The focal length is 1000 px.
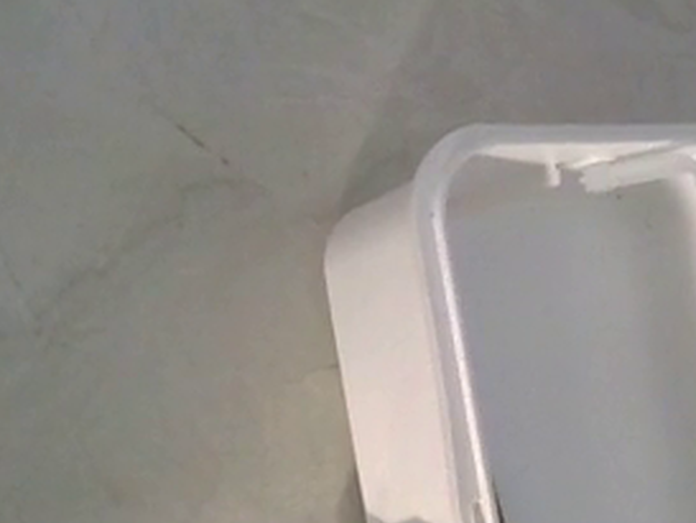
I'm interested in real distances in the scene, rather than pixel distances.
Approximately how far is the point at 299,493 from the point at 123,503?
50 mm

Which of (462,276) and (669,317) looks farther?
(669,317)

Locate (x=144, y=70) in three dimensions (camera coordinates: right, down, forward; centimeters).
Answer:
(-5.4, -5.1, 28.8)

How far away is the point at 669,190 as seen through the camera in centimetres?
37.3

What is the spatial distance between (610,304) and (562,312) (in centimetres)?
2.4

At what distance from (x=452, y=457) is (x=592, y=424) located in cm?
11.6

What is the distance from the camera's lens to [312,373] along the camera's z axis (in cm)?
29.6

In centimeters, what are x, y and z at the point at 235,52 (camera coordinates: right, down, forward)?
(-3.1, -5.9, 30.1)

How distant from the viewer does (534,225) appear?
0.341 m

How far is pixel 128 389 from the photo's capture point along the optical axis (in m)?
0.272

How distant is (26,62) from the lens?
274 millimetres

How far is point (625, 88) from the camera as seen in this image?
0.374m

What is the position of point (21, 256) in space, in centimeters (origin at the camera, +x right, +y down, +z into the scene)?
(-8.0, 0.0, 26.5)

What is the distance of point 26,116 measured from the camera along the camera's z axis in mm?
272

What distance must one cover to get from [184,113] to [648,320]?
0.180m

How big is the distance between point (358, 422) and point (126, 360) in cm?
6.9

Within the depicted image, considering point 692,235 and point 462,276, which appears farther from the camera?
point 692,235

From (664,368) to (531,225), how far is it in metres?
0.077

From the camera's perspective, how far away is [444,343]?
9.46 inches

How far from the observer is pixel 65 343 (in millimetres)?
266
